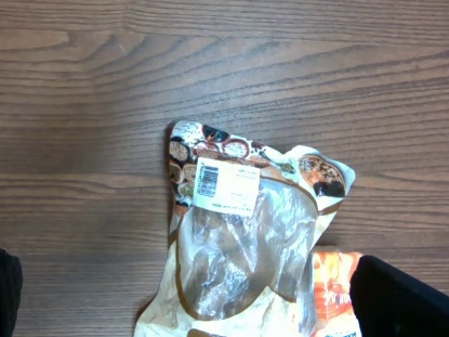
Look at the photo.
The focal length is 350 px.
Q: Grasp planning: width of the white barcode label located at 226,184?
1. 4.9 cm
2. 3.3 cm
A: 1. 4.9 cm
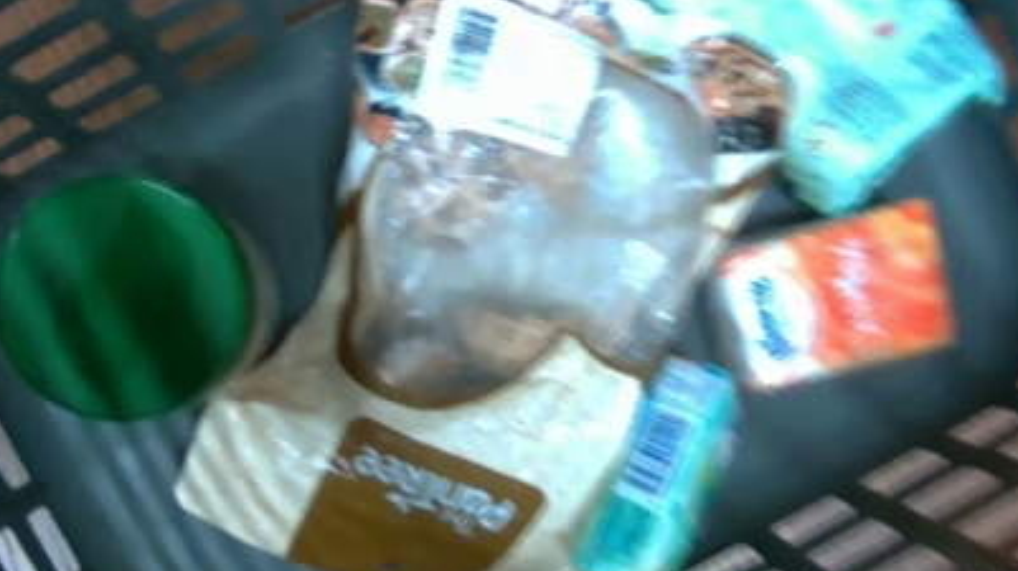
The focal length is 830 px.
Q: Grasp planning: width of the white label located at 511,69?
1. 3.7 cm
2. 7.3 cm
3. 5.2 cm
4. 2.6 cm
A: 1. 3.7 cm
